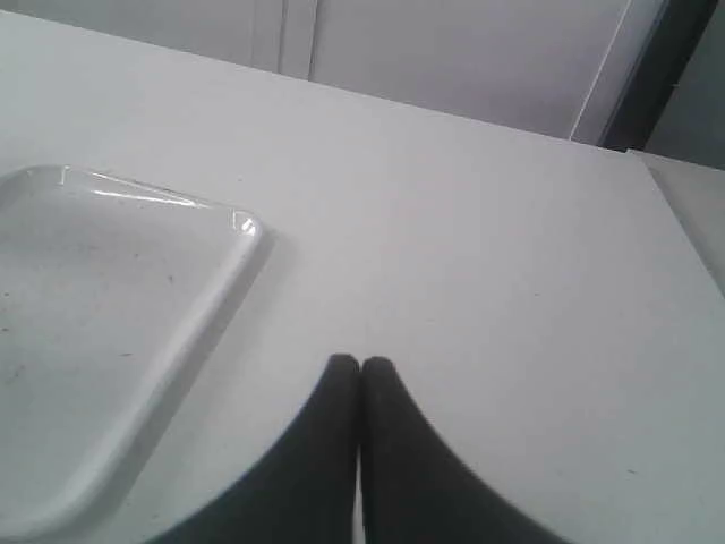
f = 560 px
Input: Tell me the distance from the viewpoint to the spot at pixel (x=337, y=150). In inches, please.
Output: That's 23.2 inches.
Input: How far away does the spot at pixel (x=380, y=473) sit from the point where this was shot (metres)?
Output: Depth: 0.073 metres.
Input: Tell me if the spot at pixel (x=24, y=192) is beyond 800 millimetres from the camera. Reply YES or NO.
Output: NO
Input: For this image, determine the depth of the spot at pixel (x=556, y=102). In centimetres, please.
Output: Depth: 79.2 centimetres.
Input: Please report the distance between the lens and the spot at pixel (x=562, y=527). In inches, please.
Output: Depth: 10.8 inches.
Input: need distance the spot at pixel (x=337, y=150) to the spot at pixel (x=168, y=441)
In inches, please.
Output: About 14.7 inches, straight-line.
